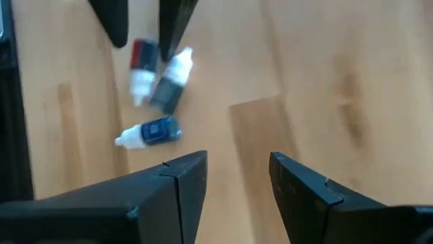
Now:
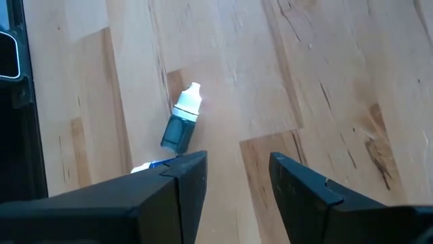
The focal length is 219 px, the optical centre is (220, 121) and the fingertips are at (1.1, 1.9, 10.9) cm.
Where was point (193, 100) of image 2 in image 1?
[184, 64]
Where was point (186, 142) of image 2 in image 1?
[174, 102]
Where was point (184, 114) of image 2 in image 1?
[174, 77]
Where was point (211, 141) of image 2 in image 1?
[199, 106]
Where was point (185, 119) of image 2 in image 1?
[175, 82]
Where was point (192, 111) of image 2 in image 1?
[182, 75]
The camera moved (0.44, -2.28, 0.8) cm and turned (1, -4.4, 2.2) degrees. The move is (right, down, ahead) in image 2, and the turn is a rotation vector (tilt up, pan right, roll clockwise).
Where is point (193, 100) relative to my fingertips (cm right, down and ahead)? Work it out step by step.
Same point in image 1: (184, 64)
Lens distortion: small
Without the rotation = (184, 64) rotated by (-1, 4.4, -2.2) degrees = (199, 70)
Shift in y = 70 - 100 = -30 px
Pixels from centre = 70 - 121 = -51 px
Depth = (focal length * move down - pixels from centre * move ahead) / shift = (219 * (-2.28) - (-51) * 0.8) / (-30) = (-499.32 - (-40.8)) / (-30) = -458.52 / (-30) = 15.3 cm
Right of the camera = (x - centre x) * depth / focal length = (193 - 220) * 15.3 / 219 = -1.9 cm
Down from the camera = (y - centre y) * depth / focal length = (100 - 121) * 15.3 / 219 = -1.5 cm
From the fingertips = (right, down, depth) - fingertips = (-1.9, -1.5, 15.3) - (1.1, 1.9, 10.9) = (-3.0, -3.4, 4.4) cm
Between the fingers? no
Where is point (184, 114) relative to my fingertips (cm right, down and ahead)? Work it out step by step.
Same point in image 1: (174, 77)
Lens distortion: small
Without the rotation = (174, 77) rotated by (-1, 4.4, -2.2) degrees = (190, 83)
Shift in y = 83 - 114 = -31 px
Pixels from centre = 83 - 121 = -38 px
Depth = (focal length * move down - pixels from centre * move ahead) / shift = (219 * (-2.28) - (-38) * 0.8) / (-31) = (-499.32 - (-30.4)) / (-31) = -468.92 / (-31) = 15.1 cm
Right of the camera = (x - centre x) * depth / focal length = (184 - 220) * 15.1 / 219 = -2.5 cm
Down from the camera = (y - centre y) * depth / focal length = (114 - 121) * 15.1 / 219 = -0.5 cm
From the fingertips = (right, down, depth) - fingertips = (-2.5, -0.5, 15.1) - (1.1, 1.9, 10.9) = (-3.6, -2.4, 4.2) cm
Between the fingers? no
